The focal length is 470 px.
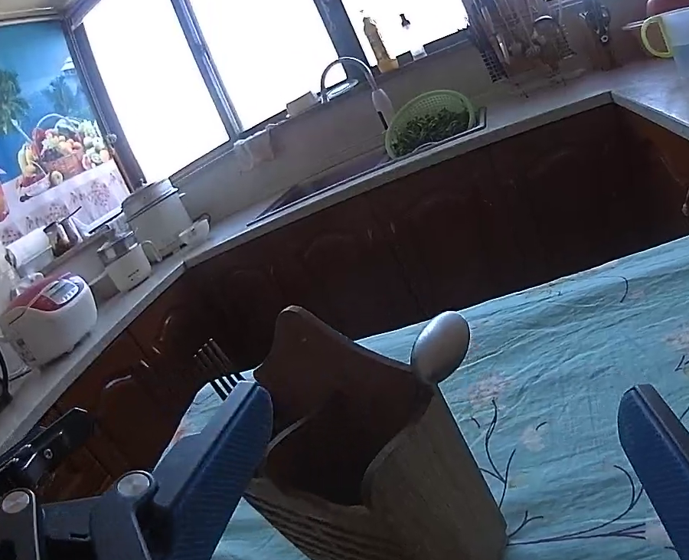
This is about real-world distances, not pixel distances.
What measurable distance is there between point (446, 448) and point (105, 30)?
273.8 centimetres

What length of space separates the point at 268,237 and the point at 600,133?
40.29 inches

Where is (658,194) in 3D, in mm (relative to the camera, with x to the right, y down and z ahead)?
(694, -190, 869)

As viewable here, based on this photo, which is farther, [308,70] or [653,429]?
[308,70]

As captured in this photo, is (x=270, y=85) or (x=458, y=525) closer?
(x=458, y=525)

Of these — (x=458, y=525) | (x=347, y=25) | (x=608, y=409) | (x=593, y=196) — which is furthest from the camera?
(x=347, y=25)

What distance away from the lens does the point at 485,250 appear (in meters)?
1.31

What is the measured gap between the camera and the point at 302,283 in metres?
1.52

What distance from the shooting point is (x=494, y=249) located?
129.9cm

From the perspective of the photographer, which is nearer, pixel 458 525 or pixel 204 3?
pixel 458 525

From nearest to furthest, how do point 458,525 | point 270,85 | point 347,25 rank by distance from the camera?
point 458,525
point 347,25
point 270,85

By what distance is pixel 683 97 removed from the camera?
652mm

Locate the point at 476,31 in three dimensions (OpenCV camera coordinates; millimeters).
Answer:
(438, -888, 1460)

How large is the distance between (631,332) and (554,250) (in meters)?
1.00

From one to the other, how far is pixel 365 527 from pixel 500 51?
165.6cm

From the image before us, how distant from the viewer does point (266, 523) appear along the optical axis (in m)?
0.35

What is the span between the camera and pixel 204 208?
2226 mm

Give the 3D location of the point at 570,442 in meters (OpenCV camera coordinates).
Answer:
(0.147, 0.113, 0.278)

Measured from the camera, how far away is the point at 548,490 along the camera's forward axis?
25.5 centimetres

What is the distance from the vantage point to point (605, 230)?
1175 millimetres

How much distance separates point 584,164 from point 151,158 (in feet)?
7.04

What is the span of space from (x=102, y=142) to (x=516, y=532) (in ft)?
8.39

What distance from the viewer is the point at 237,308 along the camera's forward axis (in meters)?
1.64
